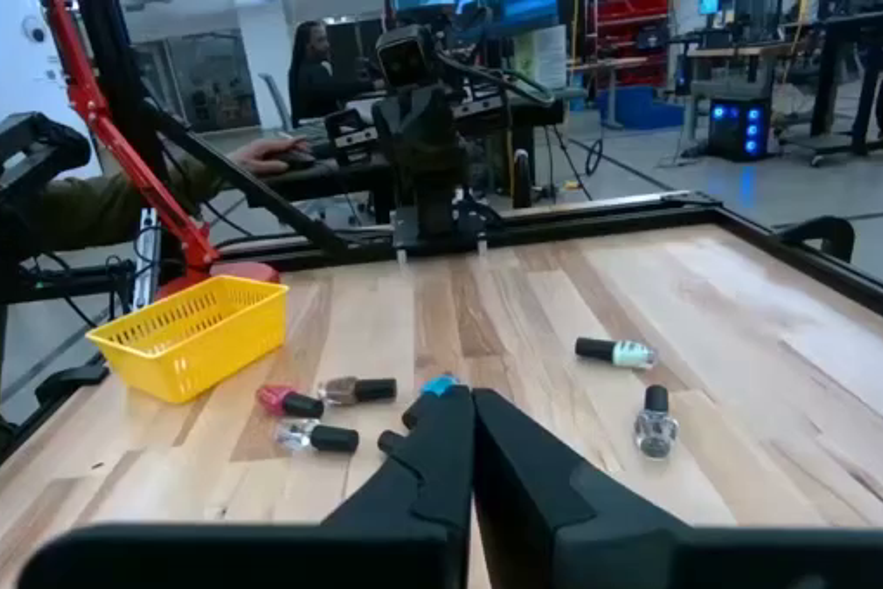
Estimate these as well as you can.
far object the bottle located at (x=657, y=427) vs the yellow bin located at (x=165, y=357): The yellow bin
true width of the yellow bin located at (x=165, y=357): 6.1 inches
